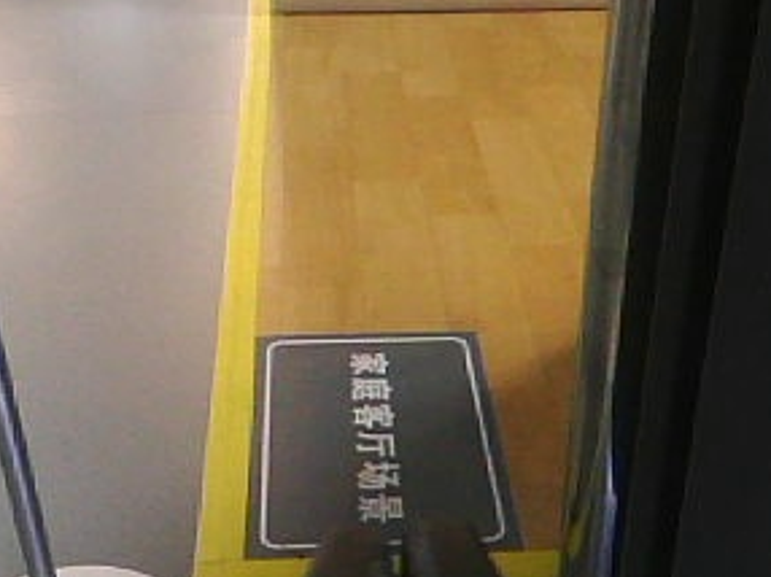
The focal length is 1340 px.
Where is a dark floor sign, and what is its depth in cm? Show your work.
Position in the image: (378, 432)
Edges: (258, 447), (498, 438)
Size in the image = √((498 − 258)² + (447 − 438)²) = 240 px
Real size ≈ 30.2 cm
Distance from the camera = focal length × real size / size in the image = 1340 × 30.2 / 240 = 168.6 cm
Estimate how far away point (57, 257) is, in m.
2.11
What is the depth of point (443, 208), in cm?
225.0
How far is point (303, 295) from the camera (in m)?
2.00
